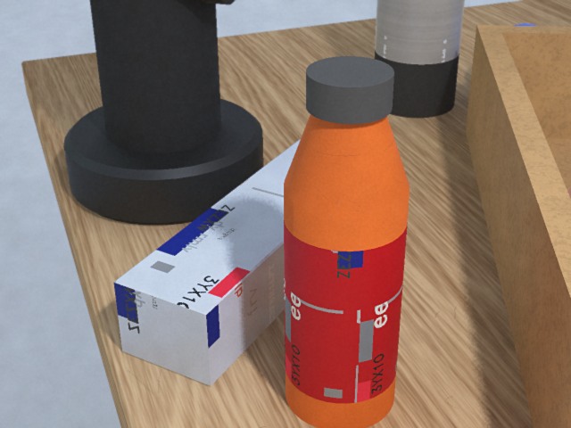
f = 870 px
depth to the bottle seen at (344, 248) (centimetres)	30.4
depth to the box seen at (211, 282) (centimetres)	37.0
depth to the spot at pixel (183, 358) (centimetres)	37.1
depth to the spot at pixel (405, 22) (centimetres)	58.4
depth to the spot at pixel (447, 286) (centimetres)	43.5
depth to the spot at pixel (176, 176) (centimetres)	47.2
the spot at pixel (111, 142) depth (centimetres)	50.2
the spot at pixel (449, 400) depth estimate (centimetres)	36.3
